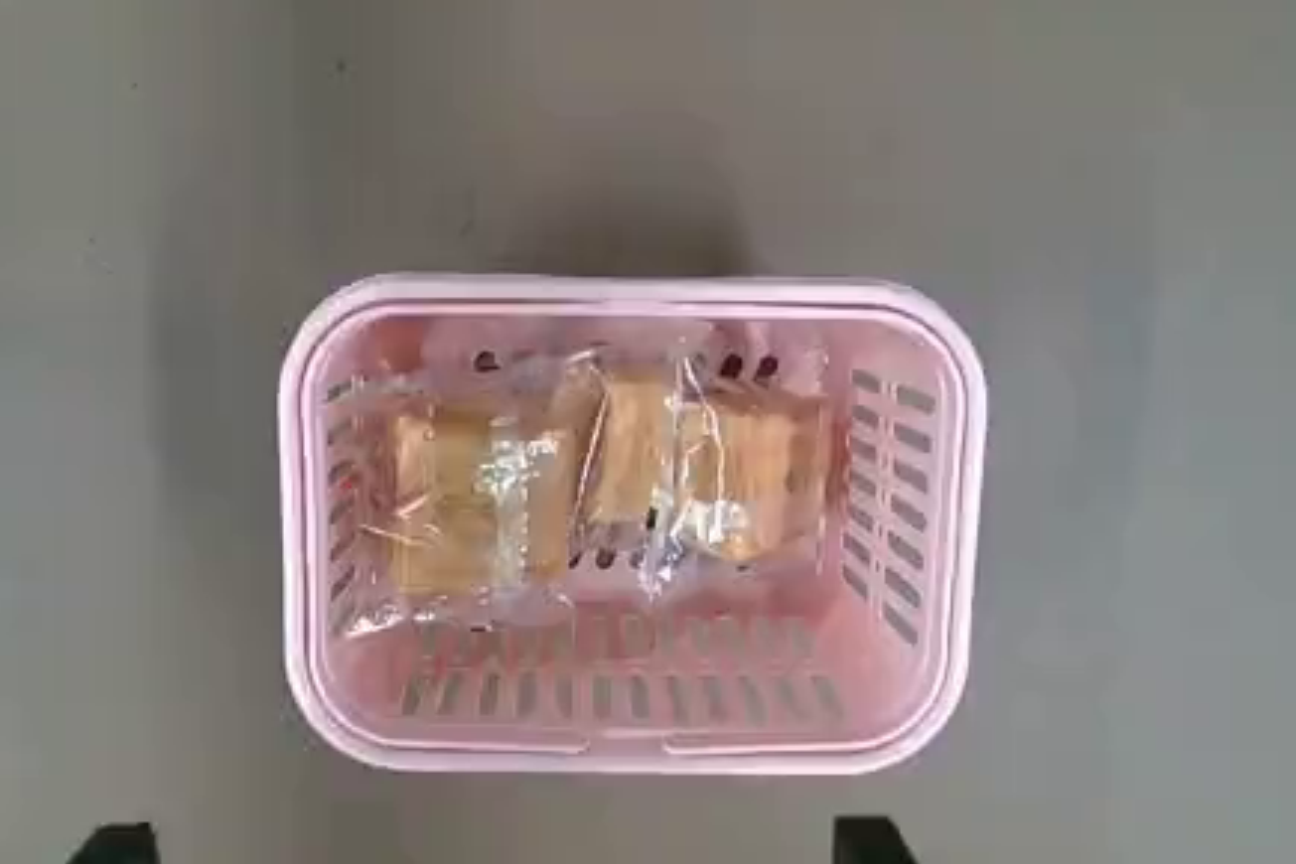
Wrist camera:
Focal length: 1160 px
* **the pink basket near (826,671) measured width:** 24.5 cm
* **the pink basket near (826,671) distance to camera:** 47.9 cm
